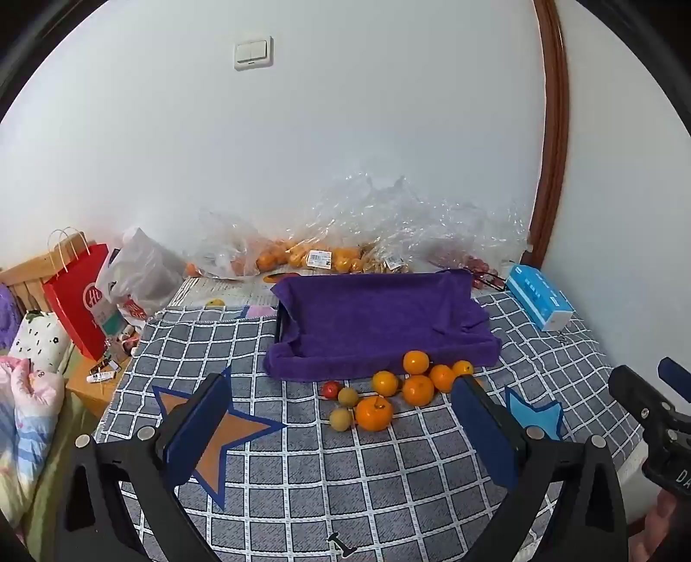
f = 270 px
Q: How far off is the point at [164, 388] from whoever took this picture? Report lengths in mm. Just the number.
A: 304
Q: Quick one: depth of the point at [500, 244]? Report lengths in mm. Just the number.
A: 576
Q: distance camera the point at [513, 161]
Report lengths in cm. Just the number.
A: 53.8
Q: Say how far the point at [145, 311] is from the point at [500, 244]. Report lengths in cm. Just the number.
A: 91.8
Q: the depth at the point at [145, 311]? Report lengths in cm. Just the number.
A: 54.2
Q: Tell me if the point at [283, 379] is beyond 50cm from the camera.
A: No
